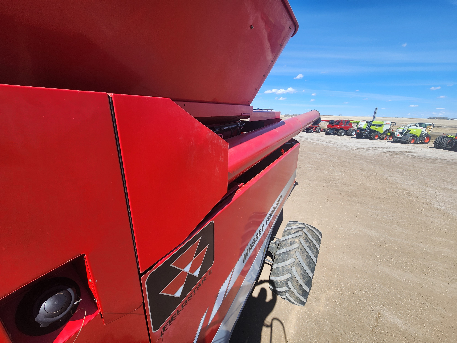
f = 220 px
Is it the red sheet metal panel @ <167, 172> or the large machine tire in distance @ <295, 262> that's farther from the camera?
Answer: Probably the large machine tire in distance.
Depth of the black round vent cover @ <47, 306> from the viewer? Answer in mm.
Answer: That's 763mm.
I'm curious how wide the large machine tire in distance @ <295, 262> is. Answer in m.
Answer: Around 0.525m across.
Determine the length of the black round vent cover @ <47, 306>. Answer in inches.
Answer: Somewhere around 10.0in.
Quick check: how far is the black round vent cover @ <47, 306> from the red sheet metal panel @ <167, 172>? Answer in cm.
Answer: About 63.2cm, straight-line.
